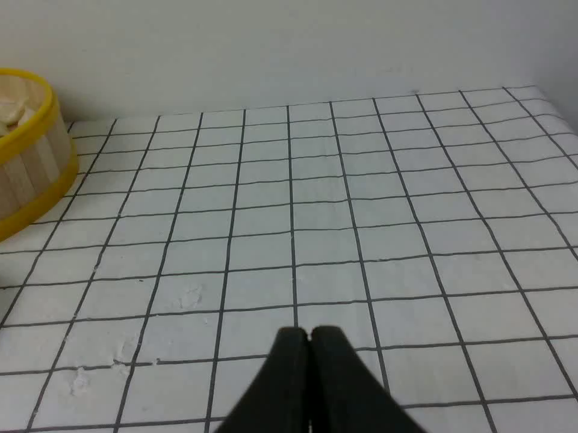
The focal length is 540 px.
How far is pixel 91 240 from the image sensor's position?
1.344ft

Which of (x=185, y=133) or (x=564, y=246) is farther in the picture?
(x=185, y=133)

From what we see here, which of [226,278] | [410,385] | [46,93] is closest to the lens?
[410,385]

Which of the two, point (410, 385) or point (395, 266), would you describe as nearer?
point (410, 385)

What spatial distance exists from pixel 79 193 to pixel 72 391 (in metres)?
0.22

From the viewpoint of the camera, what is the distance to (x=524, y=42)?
57.4 cm

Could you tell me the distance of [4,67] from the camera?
0.56m

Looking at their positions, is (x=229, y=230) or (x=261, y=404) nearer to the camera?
(x=261, y=404)

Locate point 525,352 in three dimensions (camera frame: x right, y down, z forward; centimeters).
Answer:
(12.9, 7.4, 30.2)

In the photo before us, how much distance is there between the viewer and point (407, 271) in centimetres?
36.2

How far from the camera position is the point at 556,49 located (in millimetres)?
580

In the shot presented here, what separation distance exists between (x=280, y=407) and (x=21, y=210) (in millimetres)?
406

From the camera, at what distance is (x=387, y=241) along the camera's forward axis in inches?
15.28

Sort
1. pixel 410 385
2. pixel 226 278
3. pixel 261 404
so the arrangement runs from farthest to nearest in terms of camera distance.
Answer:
pixel 226 278, pixel 410 385, pixel 261 404

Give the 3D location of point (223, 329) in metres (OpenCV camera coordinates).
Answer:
(-0.040, 0.068, 0.327)

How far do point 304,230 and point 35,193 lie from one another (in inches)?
8.54

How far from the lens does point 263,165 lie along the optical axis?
49.1cm

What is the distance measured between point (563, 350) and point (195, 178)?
1.023 feet

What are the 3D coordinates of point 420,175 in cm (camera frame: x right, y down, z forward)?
(11.0, -3.4, 46.0)

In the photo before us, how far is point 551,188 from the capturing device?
43.4 cm

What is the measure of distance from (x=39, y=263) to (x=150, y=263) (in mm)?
82

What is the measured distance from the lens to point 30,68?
0.56 metres

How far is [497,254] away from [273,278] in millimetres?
152
